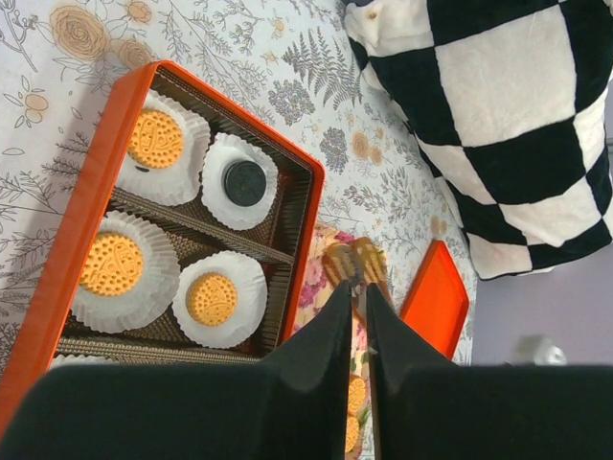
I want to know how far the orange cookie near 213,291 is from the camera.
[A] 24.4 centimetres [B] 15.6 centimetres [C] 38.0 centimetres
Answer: C
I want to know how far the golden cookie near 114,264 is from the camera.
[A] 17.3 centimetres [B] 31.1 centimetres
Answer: B
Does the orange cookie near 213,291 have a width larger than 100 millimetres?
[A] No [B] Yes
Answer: A
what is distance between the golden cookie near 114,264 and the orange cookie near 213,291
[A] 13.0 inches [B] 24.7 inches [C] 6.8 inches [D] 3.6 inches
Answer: D
